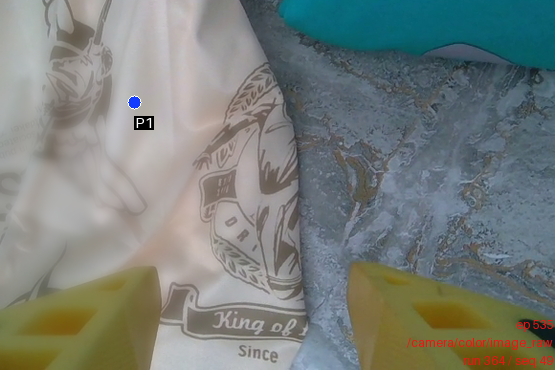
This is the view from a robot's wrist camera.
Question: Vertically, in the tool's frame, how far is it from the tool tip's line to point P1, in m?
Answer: Up by 0.007 m

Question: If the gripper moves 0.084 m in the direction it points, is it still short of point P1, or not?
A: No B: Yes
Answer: B

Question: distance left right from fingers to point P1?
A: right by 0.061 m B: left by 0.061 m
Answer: B

